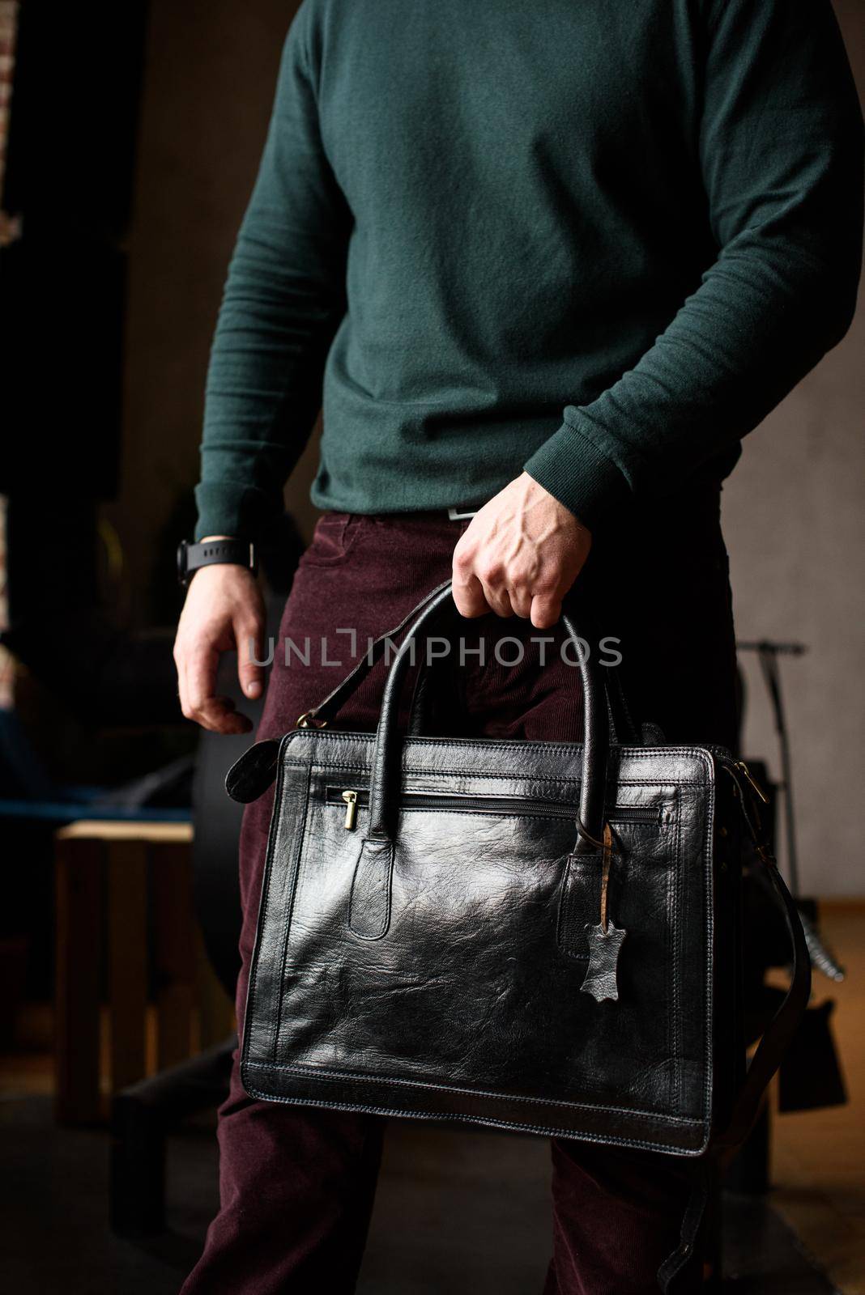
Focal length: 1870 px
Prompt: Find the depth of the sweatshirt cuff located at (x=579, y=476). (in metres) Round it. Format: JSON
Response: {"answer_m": 1.51}

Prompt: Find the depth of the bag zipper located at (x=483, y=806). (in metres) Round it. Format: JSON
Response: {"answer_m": 1.53}

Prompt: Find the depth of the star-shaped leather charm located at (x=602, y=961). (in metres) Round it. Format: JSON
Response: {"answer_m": 1.48}

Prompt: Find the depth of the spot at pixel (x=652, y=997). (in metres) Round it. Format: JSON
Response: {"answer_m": 1.47}

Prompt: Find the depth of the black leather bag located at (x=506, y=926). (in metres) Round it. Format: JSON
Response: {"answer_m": 1.51}

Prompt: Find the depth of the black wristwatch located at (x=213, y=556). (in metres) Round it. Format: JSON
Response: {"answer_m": 1.83}

